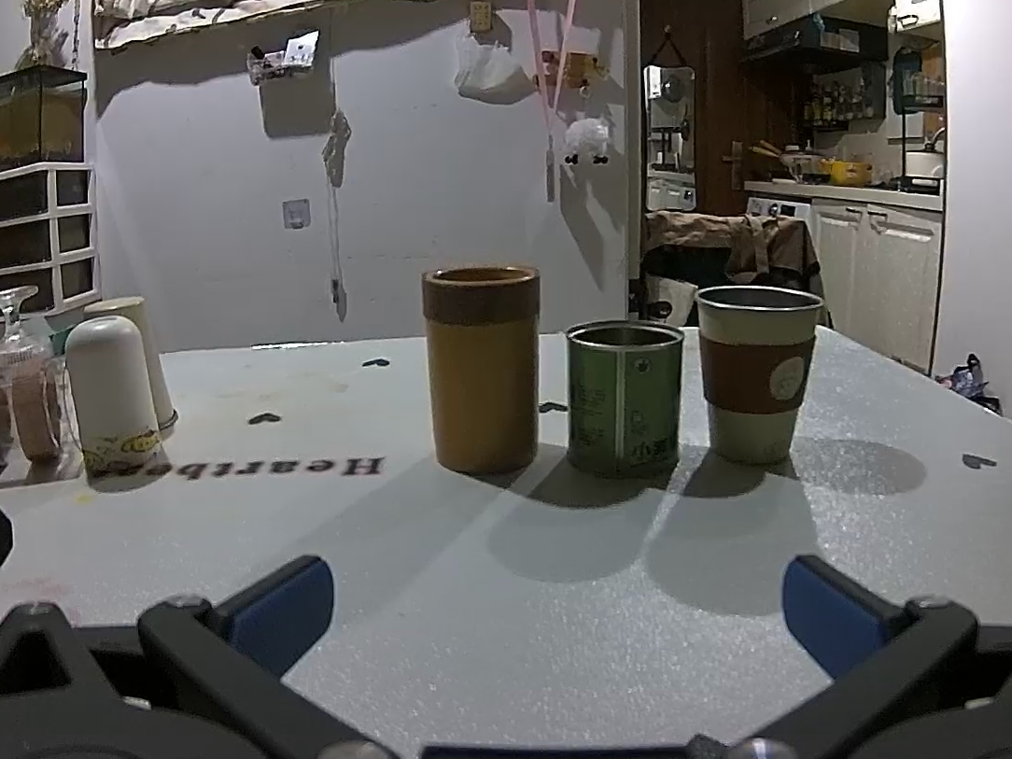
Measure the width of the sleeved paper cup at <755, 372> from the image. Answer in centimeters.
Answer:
About 6.8 centimeters
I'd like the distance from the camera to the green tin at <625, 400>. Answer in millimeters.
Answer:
About 406 millimeters
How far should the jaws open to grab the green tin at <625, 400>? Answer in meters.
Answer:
About 0.069 meters
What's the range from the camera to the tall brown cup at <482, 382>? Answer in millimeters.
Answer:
About 415 millimeters
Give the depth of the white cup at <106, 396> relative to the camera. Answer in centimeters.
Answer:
About 40.8 centimeters
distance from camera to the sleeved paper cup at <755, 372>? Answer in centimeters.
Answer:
About 41.0 centimeters
